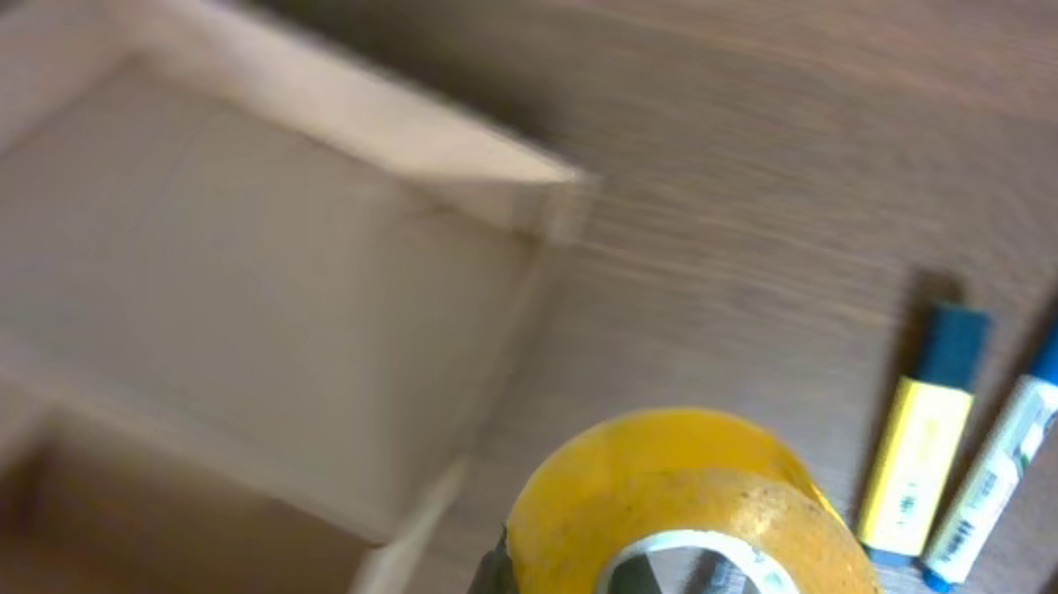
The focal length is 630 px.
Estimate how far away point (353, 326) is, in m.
0.229
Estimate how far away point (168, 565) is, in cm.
31.0
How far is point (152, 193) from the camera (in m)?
0.229
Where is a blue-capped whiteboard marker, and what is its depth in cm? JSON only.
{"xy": [1045, 386], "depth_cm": 25.8}
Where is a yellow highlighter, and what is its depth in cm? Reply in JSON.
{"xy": [932, 406], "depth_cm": 25.9}
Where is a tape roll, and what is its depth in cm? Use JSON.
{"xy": [677, 470], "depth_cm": 8.5}
